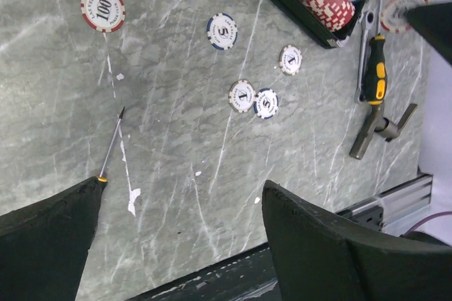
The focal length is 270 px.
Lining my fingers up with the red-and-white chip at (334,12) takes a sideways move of 18 centimetres right.
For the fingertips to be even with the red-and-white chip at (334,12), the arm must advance 26 centimetres.
